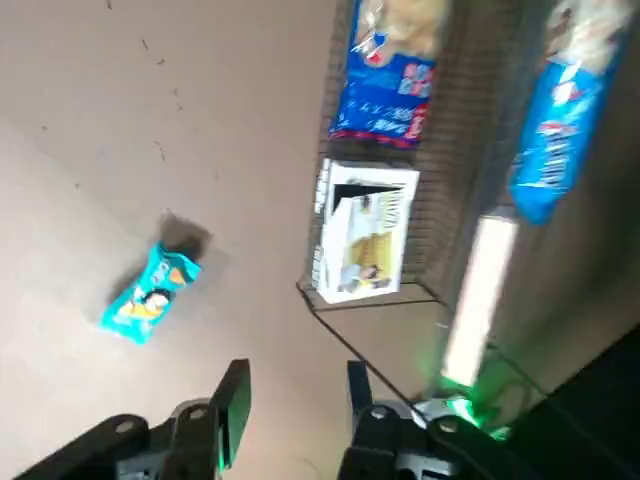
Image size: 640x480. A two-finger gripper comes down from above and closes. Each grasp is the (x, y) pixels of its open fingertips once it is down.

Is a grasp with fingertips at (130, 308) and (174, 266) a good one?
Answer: No

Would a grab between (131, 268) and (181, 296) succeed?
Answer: Yes

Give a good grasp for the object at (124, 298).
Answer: [[123, 272], [179, 301]]

